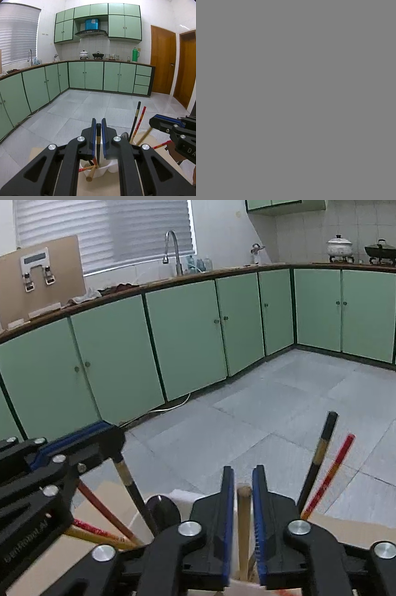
The distance between the lens and the surface at (393, 350) is 1.66 metres.
Given the surface at (137, 405) and the surface at (86, 320), the farther one from the lens is the surface at (137, 405).
The range from the camera to the surface at (316, 267) is 1.91 metres.
In this image, the depth of the surface at (361, 376) is roughly 1.72 metres.
Behind the surface at (328, 505), at a greater camera distance, sits the surface at (298, 238), by 1.51 metres.
Measured point to point, the surface at (328, 505) and the surface at (86, 320) are 1.37 metres apart.
In the real scene, the surface at (298, 238) and the surface at (137, 405) are separated by 2.29 metres, point to point.
